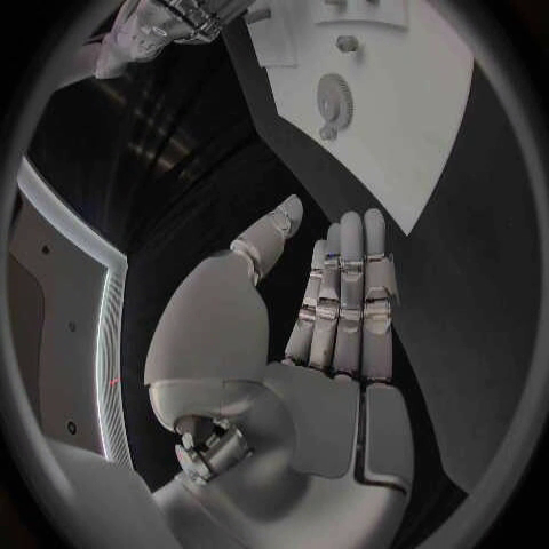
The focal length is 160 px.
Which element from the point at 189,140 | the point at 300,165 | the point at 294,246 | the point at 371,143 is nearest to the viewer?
the point at 371,143

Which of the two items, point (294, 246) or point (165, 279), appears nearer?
point (294, 246)

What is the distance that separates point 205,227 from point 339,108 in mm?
1080

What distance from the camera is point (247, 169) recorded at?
42.64 inches

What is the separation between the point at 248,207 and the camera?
38.03 inches

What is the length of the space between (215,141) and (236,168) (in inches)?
11.38

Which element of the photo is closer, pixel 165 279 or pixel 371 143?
pixel 371 143

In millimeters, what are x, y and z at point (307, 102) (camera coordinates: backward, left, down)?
(-198, -52, -233)

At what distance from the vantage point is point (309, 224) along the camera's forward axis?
0.821 metres

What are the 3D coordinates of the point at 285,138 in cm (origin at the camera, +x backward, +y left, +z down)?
(-39.5, -2.6, -32.2)

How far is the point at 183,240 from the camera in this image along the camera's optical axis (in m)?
1.070

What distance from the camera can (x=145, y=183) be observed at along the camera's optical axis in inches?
40.25

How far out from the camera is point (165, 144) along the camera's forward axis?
0.901m

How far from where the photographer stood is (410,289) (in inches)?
7.25

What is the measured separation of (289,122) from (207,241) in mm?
849

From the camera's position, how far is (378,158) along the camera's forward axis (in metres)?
0.141

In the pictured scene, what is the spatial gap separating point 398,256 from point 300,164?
0.334 metres

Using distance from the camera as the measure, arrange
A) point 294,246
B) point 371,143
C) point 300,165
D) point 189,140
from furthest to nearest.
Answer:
point 189,140, point 294,246, point 300,165, point 371,143

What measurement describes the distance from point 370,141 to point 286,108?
23.7cm

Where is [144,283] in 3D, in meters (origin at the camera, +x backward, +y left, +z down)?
(-1.096, 1.169, 0.057)

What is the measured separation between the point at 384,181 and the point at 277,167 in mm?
1009

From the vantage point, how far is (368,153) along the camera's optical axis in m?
0.150

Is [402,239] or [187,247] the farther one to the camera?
[187,247]
